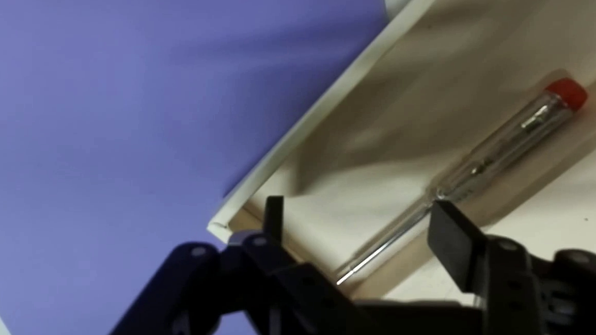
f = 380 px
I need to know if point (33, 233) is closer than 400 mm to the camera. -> Yes.
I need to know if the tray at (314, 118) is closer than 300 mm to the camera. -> Yes.
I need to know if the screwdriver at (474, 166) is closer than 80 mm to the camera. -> No.
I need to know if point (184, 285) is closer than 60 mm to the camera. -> No.
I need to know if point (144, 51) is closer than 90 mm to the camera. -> No.
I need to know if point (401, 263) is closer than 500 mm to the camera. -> Yes.
